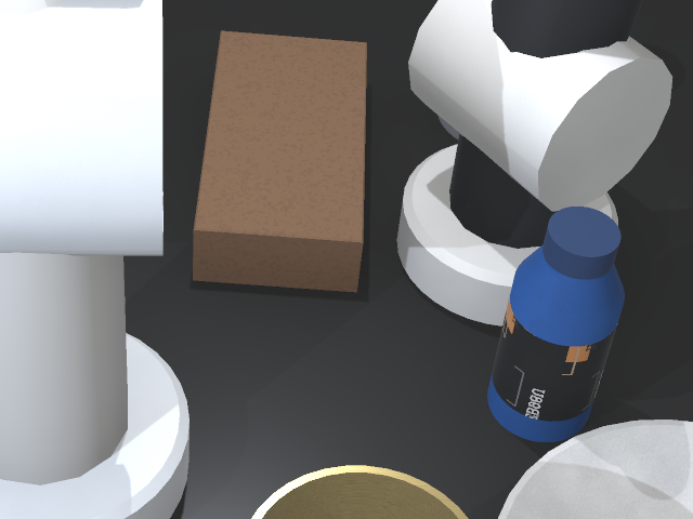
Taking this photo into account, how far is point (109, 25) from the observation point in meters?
0.471

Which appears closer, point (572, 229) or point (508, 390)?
point (572, 229)

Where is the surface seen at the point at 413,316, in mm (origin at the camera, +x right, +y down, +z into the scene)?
(32, 27, 715)

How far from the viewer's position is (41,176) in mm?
463

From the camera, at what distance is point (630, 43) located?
64.1cm

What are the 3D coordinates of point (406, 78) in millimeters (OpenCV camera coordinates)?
(34, -103, 847)

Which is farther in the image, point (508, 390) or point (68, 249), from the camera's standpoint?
point (508, 390)

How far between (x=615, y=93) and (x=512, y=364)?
0.124 meters

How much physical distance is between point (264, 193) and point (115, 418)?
0.167m

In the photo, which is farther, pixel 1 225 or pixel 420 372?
pixel 420 372

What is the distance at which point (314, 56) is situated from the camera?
79.6 centimetres

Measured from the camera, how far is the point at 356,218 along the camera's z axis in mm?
709

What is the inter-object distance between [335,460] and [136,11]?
9.77 inches

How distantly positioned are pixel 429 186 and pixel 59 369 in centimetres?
24.9

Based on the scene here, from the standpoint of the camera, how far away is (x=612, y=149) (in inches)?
26.05

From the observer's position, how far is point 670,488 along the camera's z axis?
2.107 feet

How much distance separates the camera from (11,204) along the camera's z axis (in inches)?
18.41
